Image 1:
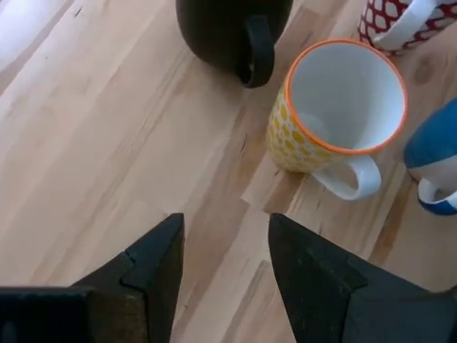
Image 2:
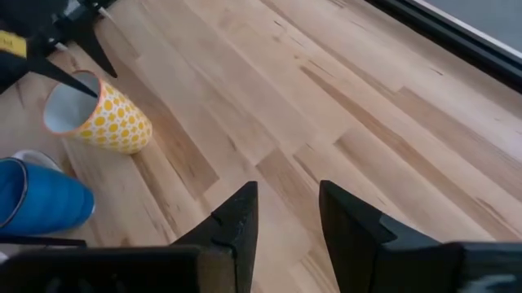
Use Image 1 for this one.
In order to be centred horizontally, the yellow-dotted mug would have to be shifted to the left.
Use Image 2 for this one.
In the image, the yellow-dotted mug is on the left.
